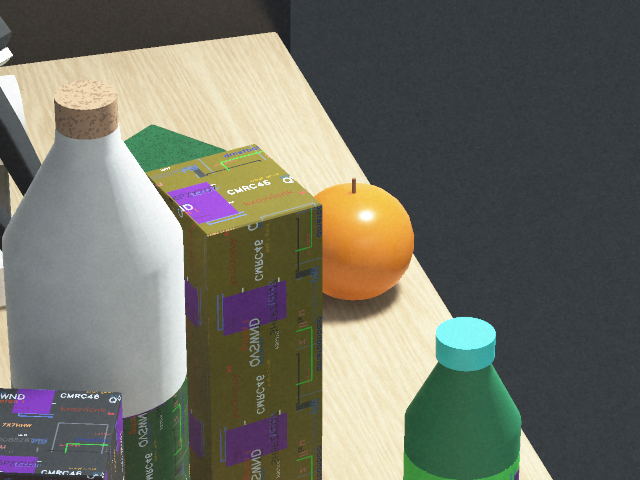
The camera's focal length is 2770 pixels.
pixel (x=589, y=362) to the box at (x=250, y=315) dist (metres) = 1.98
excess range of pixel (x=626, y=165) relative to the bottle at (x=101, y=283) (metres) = 2.51
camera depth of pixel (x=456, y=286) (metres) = 3.54
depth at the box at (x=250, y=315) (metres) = 1.45
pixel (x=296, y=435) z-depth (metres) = 1.51
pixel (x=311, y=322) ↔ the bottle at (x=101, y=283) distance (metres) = 0.19
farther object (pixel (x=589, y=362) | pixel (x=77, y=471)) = pixel (x=589, y=362)
